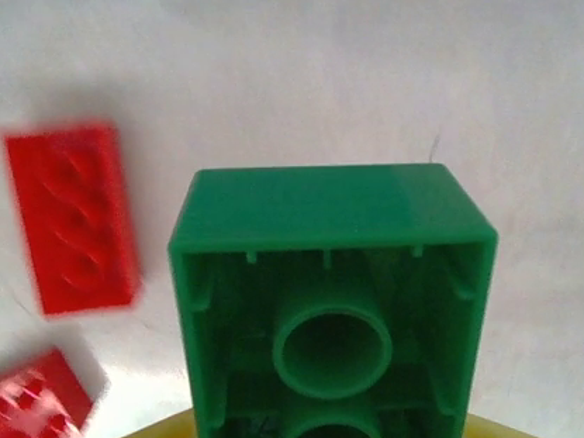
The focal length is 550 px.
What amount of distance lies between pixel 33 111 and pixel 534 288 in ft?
0.674

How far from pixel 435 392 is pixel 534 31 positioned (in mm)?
181

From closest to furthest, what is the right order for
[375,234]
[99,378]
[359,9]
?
[375,234] → [359,9] → [99,378]

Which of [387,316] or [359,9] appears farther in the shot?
[359,9]

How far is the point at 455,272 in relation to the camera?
6.3 cm

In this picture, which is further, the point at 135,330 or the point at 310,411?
the point at 135,330

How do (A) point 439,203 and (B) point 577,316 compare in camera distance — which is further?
(B) point 577,316

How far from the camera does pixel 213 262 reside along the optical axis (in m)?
0.064

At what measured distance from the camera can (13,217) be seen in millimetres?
206

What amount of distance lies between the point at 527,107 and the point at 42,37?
178 millimetres

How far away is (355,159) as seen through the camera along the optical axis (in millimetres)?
210

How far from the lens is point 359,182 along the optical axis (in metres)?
0.070

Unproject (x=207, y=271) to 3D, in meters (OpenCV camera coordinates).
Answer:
(-0.009, 0.006, 0.063)

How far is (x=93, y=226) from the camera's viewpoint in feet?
0.616

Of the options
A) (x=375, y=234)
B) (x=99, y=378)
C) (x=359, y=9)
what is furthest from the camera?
(x=99, y=378)

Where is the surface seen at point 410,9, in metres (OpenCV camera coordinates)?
(0.043, -0.076, 0.200)

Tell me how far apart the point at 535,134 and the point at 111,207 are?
16.0 cm

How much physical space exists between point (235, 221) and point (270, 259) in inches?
0.50

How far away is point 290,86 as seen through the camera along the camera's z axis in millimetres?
203

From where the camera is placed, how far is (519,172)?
0.215m

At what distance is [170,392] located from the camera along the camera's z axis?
0.224 m

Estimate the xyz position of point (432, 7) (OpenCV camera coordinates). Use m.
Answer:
(0.051, -0.077, 0.201)
